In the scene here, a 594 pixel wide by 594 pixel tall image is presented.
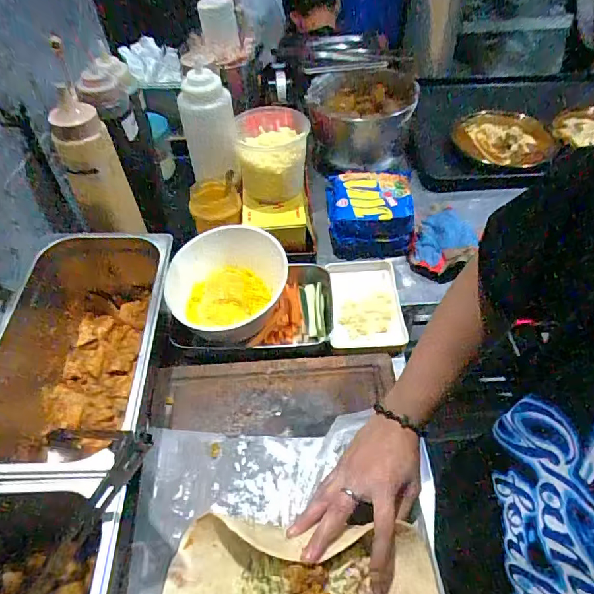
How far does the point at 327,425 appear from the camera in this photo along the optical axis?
1.771ft

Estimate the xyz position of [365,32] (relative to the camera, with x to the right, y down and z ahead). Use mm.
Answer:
(145, -556, 960)

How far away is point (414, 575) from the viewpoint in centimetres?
43.2

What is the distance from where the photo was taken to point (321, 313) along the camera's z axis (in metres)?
0.684

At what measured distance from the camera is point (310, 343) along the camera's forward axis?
0.639 m

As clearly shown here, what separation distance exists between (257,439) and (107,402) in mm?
195

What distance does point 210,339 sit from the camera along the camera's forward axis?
24.45 inches

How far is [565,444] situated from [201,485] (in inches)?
14.24

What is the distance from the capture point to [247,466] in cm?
51.1

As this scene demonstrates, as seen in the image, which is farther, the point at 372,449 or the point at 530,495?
the point at 372,449

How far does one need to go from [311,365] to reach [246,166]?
11.60 inches

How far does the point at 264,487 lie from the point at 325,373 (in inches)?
6.17

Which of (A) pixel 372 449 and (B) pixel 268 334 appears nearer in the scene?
(A) pixel 372 449

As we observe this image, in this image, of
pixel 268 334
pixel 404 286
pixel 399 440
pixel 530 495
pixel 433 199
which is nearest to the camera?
pixel 530 495

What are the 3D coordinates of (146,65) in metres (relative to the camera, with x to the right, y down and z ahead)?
(-0.289, -0.444, 0.875)

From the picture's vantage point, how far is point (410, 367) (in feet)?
1.590

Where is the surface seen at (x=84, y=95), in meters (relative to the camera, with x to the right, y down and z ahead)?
(-0.279, -0.265, 0.600)

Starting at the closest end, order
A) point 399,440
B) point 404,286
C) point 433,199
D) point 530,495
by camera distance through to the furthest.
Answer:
point 530,495 → point 399,440 → point 404,286 → point 433,199

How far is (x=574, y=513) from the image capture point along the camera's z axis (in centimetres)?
26.0

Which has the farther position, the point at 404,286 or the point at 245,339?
the point at 404,286

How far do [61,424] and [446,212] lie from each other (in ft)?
2.232

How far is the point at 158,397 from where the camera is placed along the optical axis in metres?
0.568

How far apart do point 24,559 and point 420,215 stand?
736 millimetres
